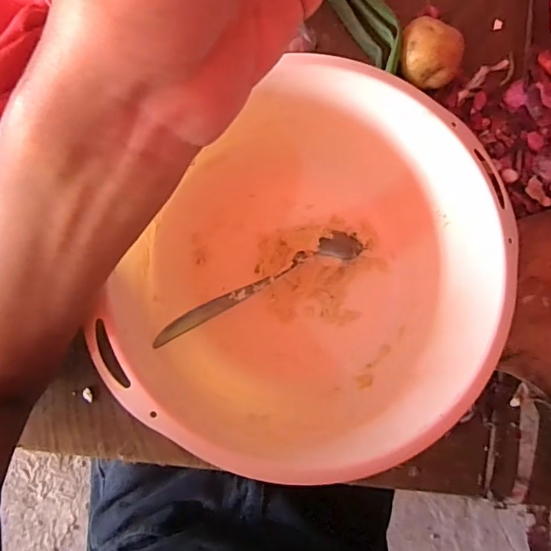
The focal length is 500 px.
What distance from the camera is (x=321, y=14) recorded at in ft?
1.317

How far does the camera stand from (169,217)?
36.1 cm

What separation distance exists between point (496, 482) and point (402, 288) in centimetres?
17.5

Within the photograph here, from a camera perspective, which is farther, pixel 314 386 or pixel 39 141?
pixel 314 386

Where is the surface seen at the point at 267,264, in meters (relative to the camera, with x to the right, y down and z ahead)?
(-0.006, -0.008, 0.368)

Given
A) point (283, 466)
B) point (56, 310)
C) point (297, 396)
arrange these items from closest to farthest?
point (56, 310), point (283, 466), point (297, 396)

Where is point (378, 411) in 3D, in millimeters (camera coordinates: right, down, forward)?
(66, 87, 316)

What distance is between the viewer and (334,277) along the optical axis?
38.2 centimetres

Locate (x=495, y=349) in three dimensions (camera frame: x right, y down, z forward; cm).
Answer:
(13.2, 4.5, 29.7)

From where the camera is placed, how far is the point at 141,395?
0.272 metres

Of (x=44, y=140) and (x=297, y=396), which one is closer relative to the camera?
(x=44, y=140)

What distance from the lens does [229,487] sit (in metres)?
0.486

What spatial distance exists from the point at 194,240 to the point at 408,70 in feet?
0.688

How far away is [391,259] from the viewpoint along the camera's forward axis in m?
0.389

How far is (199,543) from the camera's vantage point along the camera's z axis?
1.467 feet

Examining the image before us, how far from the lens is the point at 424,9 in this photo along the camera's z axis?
16.39 inches

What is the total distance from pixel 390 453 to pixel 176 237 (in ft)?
0.687

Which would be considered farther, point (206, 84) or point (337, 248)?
point (337, 248)

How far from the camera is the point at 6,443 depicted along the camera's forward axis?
0.936 feet

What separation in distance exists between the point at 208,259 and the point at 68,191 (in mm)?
227

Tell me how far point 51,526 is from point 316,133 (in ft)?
3.468

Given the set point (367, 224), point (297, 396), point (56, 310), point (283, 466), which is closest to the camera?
point (56, 310)

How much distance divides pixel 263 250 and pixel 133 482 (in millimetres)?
294
